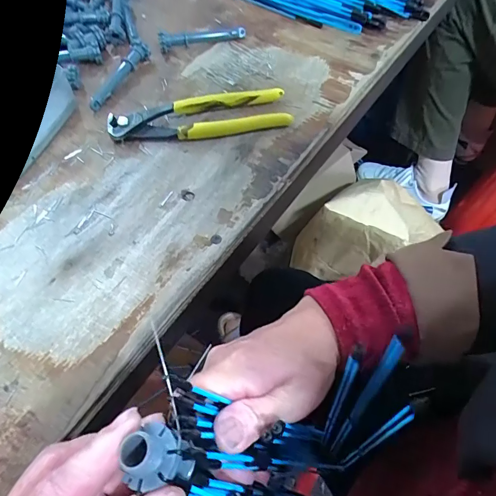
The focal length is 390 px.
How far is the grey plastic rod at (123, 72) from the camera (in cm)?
39.4
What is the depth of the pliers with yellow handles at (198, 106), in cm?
37.1
